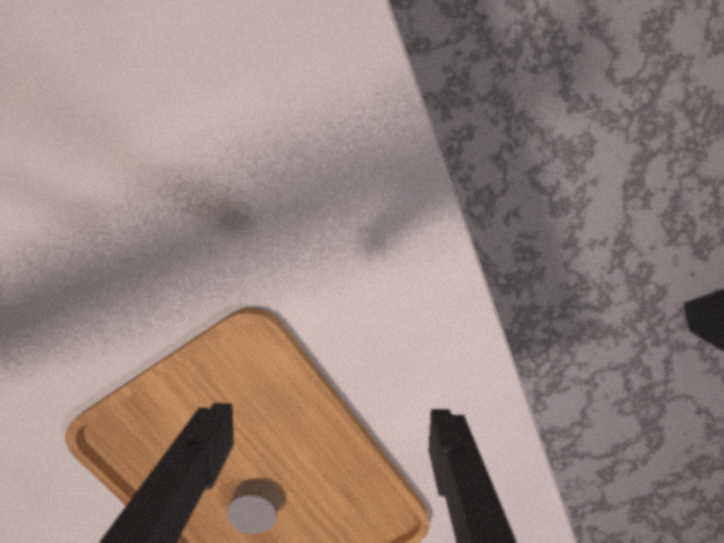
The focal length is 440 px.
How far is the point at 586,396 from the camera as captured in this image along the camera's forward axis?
4.418 feet

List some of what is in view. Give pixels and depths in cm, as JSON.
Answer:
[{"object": "cap", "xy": [253, 506], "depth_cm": 31.9}, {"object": "tray", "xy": [270, 433], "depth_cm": 31.9}]

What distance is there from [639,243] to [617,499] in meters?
0.884

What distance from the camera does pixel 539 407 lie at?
4.452 feet

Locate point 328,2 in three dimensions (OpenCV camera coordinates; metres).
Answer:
(-0.018, -0.147, 0.240)

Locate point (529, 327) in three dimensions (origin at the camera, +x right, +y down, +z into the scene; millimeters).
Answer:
(486, 162, 1275)

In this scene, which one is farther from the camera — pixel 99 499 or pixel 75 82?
pixel 99 499

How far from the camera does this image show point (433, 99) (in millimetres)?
1086

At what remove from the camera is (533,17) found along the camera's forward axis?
103.5cm

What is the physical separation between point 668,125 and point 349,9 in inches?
46.85

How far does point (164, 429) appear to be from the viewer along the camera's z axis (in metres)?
0.317

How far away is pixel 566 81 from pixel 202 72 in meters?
1.076

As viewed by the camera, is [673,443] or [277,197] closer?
[277,197]

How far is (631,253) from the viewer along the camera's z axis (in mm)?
1211

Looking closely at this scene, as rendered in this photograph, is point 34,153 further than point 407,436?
No

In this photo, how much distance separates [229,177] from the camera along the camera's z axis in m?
0.267

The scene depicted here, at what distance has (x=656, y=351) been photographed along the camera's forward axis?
51.29 inches

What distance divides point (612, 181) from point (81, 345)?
123.6 centimetres
